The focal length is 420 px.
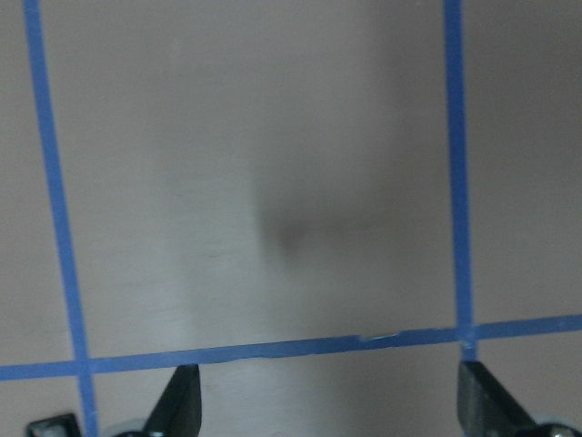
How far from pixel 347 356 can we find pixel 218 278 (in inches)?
3.71

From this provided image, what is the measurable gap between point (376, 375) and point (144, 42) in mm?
247

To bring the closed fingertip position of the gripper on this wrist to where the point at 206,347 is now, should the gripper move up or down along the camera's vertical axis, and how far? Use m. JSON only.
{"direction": "down", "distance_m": 0.023}

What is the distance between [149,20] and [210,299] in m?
0.170

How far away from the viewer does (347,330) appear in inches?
10.31

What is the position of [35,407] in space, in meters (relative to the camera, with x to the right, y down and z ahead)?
(-0.170, 0.123, 0.275)

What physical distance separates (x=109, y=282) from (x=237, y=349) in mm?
91

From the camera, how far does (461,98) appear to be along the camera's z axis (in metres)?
0.245

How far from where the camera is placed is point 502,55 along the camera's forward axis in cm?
24.1

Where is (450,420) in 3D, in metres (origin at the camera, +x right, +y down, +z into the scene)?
(0.099, 0.126, 0.266)

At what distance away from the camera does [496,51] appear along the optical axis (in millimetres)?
241

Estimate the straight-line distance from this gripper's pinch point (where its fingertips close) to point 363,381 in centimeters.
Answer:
11.8

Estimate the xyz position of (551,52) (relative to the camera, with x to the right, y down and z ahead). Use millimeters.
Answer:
(148, -96, 240)

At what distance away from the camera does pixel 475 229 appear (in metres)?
0.253

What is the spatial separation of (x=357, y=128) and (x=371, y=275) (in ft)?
0.291

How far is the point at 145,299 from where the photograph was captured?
0.265 meters

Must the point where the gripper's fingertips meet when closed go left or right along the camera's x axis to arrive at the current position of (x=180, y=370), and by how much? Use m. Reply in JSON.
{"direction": "left", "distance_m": 0.050}

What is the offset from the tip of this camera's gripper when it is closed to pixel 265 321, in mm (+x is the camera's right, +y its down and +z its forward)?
(-30, 6, 103)

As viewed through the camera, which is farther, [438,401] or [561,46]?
[438,401]

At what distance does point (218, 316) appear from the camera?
26.4 centimetres

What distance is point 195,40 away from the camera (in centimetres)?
24.7

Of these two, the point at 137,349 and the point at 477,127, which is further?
the point at 137,349

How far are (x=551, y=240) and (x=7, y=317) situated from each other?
342mm

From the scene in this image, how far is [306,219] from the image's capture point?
10.07 inches
